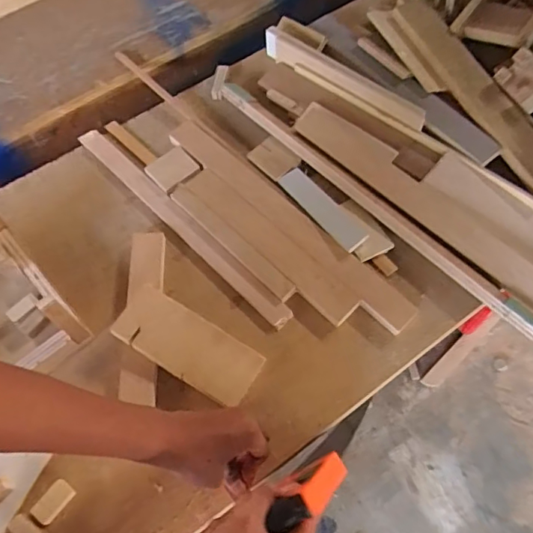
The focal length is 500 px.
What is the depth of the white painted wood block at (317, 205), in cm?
66.1
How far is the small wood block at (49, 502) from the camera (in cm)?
52.3
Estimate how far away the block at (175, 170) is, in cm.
69.7
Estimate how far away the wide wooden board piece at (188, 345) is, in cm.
56.8
